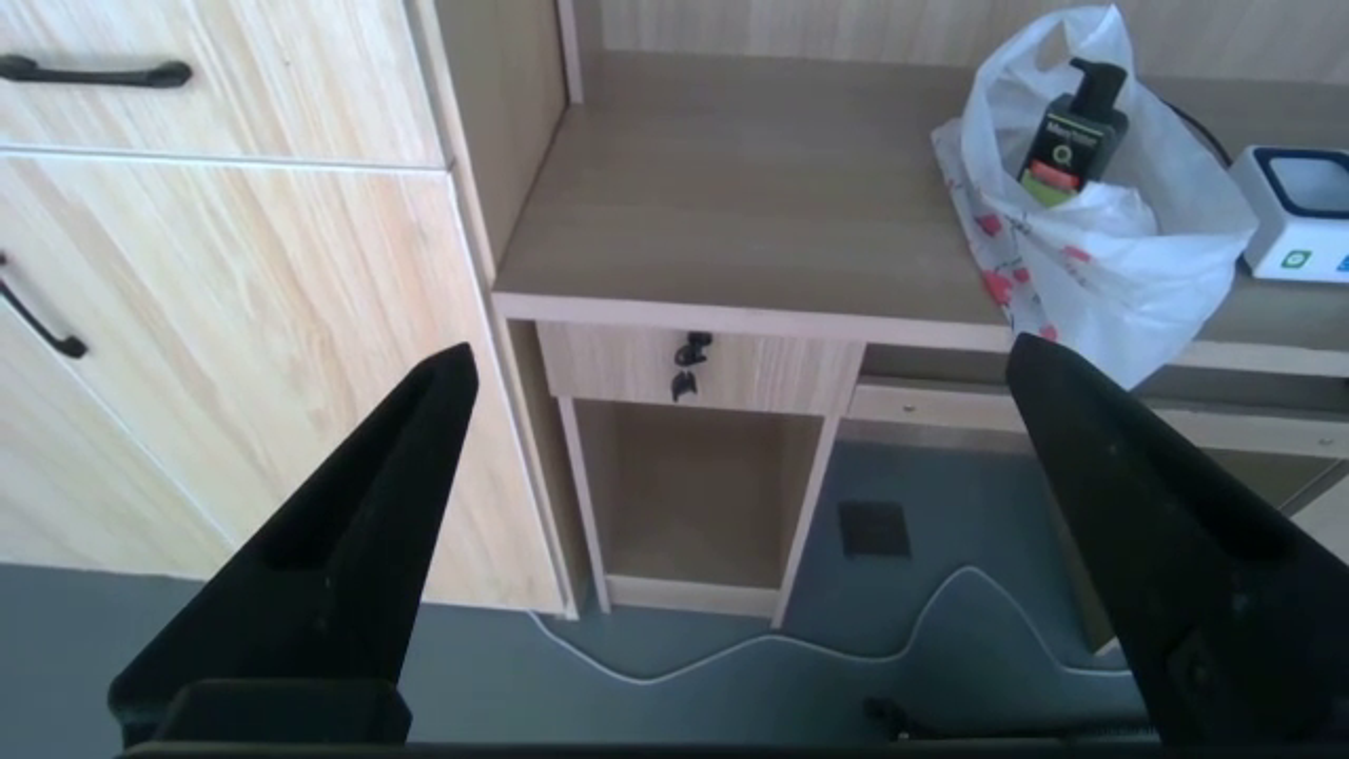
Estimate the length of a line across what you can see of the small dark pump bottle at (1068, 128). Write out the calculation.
Actual size ≈ 6.5 cm
Edges: (1043, 116), (1113, 151)
Size in pixels = sqrt((1113 - 1043)^2 + (151 - 116)^2) = 78 px
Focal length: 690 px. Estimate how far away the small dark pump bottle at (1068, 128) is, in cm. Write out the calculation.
Distance = focal length * actual size / size in pixels = 690 * 6.5 / 78 = 57.5 cm
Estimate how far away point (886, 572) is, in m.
1.127
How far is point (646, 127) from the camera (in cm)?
72.9
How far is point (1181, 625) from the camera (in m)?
0.084
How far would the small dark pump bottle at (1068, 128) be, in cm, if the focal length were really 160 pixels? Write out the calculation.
Distance = focal length * actual size / size in pixels = 160 * 6.5 / 78 = 13.3 cm
